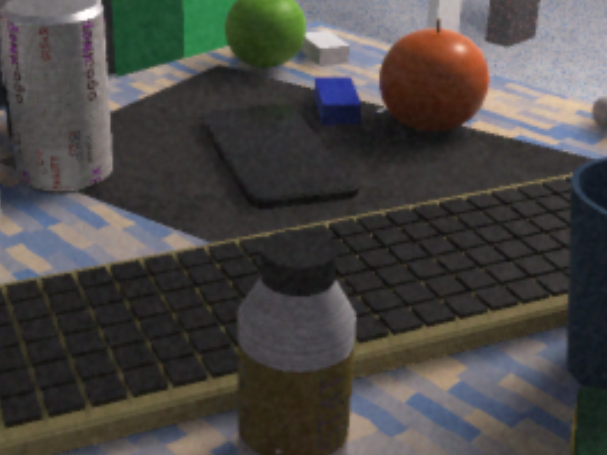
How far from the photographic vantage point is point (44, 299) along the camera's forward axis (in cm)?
50.6

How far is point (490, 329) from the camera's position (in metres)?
0.51

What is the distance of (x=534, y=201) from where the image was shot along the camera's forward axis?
0.62m

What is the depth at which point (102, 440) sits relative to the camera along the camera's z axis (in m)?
0.43

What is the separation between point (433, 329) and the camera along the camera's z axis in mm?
497

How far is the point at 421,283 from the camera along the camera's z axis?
535mm

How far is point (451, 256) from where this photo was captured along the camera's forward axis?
0.56 meters

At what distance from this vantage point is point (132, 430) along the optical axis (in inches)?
17.16
